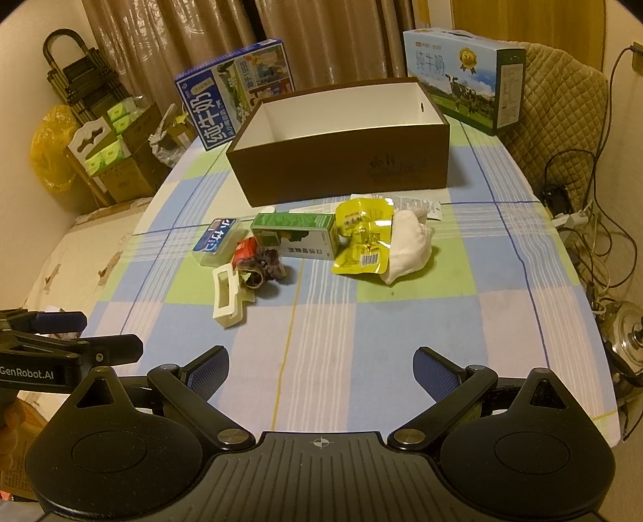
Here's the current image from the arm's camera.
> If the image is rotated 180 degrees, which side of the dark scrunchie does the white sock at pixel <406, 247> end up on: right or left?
left
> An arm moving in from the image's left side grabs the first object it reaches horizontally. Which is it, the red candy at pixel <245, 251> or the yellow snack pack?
the red candy
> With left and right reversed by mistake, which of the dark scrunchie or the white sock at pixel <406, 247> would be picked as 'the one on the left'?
the white sock
